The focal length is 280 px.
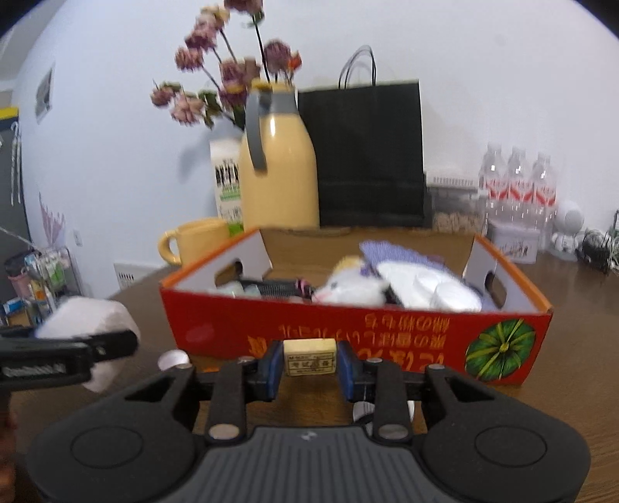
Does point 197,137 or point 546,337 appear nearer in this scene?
point 546,337

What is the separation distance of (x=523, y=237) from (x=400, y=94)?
34.7cm

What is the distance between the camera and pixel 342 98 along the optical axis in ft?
1.578

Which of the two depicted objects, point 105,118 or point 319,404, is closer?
point 319,404

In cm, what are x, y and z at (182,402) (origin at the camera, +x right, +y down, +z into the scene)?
(-3.6, 3.5, 7.0)

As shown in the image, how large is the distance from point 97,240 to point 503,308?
149.9 cm

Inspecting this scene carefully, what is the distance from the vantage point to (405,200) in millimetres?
501

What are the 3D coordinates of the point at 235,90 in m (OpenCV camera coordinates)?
(-0.139, -0.353, 0.439)

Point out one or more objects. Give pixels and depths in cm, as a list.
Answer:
- small cream rectangular block (308, 357): 13.3 cm

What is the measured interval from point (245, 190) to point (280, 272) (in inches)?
6.19

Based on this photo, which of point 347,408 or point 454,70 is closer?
point 347,408

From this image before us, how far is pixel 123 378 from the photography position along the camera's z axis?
0.217 meters

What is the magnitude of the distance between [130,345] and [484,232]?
1.913 feet

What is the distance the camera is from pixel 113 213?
98.4 cm

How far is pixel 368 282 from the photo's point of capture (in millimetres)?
237

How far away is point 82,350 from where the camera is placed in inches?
4.06

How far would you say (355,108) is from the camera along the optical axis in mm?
478

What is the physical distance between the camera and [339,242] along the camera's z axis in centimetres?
40.0
